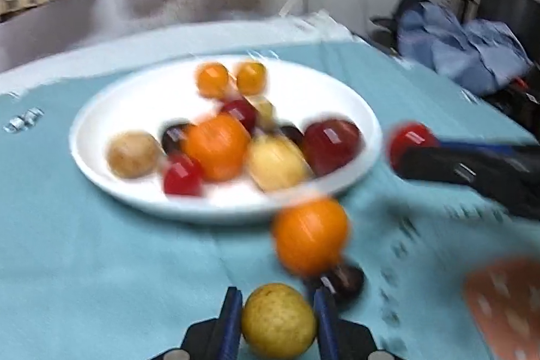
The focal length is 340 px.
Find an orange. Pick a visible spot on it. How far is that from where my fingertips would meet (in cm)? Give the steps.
Where the fingertips would meet: pixel (275, 297), depth ≈ 13.1 cm
Orange: pixel (311, 236), depth ≈ 16.7 cm
Ahead = object depth - fingertip depth = 16.7 - 13.1 = 3.6 cm
Right of the fingertips ≈ 1.8 cm
Down from the fingertips ≈ -2.2 cm
Straight-line distance = √(ahead² + right² + down²) = √(3.6² + 1.8² + (-2.2)²) = 4.6 cm
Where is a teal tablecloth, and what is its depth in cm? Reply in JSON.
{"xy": [4, 300], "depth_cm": 15.0}
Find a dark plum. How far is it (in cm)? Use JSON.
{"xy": [341, 279], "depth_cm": 15.9}
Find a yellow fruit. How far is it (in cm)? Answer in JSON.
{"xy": [279, 322], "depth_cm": 10.4}
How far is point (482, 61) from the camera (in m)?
0.828
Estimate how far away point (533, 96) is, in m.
0.726
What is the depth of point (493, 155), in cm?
10.5
